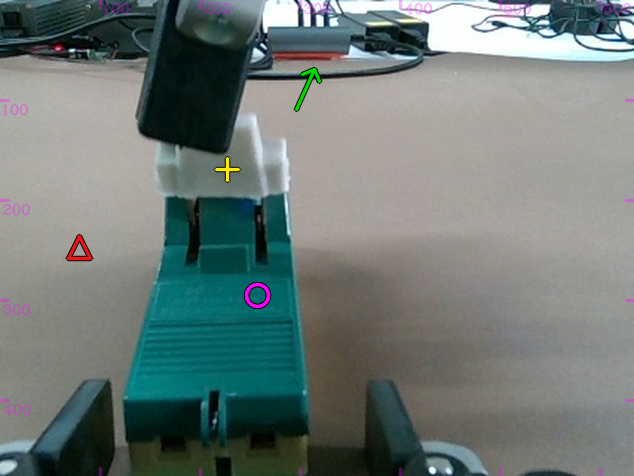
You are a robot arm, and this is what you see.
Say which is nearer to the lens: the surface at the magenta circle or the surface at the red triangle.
surface at the magenta circle

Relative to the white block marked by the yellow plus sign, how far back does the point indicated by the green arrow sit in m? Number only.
0.389

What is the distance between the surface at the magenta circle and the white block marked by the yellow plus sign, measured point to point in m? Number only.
0.044

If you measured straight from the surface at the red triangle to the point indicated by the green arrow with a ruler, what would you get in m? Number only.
0.380

